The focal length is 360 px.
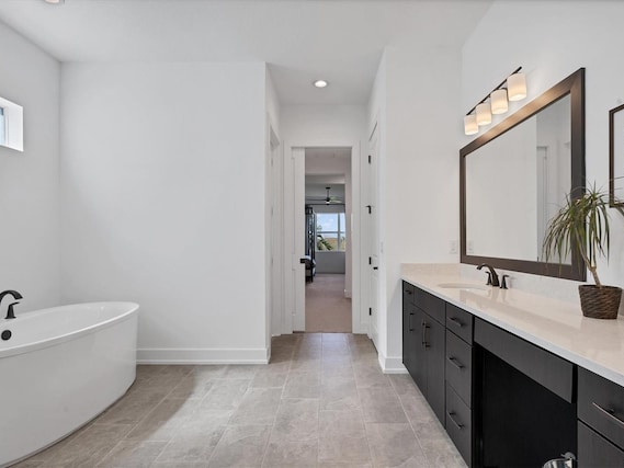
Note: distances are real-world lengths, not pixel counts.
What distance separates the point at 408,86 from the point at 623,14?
1.71m

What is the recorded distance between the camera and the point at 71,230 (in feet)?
11.2

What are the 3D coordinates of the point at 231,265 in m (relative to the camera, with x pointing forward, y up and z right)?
(3.38, -0.30, -0.75)

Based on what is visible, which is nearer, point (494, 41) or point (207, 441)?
point (207, 441)

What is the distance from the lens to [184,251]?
3400mm

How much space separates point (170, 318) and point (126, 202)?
1.17 metres

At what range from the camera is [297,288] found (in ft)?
14.4

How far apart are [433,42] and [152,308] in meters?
3.43

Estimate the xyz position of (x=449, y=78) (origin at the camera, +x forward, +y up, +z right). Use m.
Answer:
(3.06, 1.35, 1.20)

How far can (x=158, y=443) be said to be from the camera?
6.77 ft

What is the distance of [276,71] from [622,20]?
108 inches

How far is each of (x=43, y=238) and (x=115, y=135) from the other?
3.66ft

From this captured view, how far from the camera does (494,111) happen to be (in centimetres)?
235

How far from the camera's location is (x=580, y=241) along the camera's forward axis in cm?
150

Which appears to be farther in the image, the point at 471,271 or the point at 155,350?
the point at 155,350

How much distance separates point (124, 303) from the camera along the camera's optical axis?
313 cm

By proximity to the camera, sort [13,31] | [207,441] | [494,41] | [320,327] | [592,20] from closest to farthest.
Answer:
[592,20] → [207,441] → [494,41] → [13,31] → [320,327]

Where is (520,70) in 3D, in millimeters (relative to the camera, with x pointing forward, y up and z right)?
(2169, 1016, 1298)

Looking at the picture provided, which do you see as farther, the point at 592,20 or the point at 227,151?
the point at 227,151

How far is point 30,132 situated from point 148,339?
2.06m

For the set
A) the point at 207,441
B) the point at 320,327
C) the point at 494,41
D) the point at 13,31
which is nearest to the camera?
the point at 207,441

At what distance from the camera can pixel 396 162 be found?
9.99 feet

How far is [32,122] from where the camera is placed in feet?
10.3
